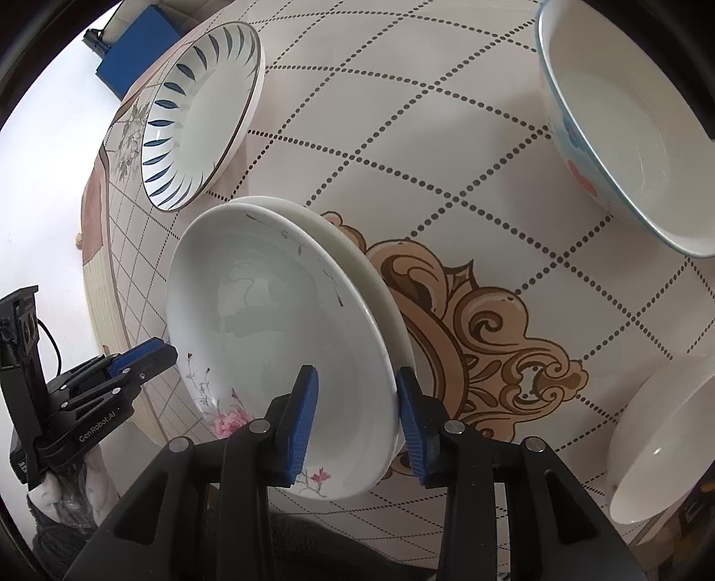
> how much behind point [456, 173] is point [396, 270]
27 millimetres
> Tell me the distance between the camera and point [443, 151].
122 millimetres
> Please tell me the depth of point [142, 250] as seen from the camera.
274 millimetres
> What is the depth value of point [415, 298]?
149 millimetres
